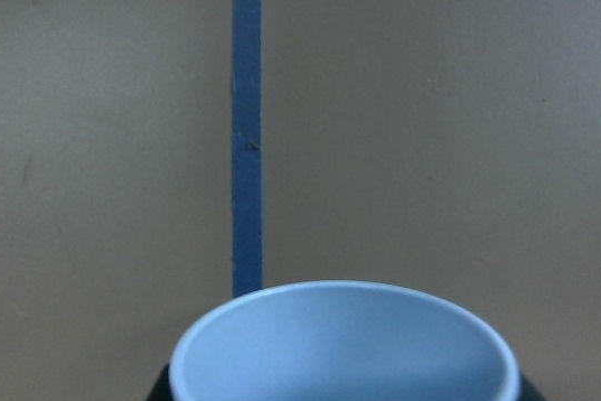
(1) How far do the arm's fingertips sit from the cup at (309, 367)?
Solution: 1.9cm
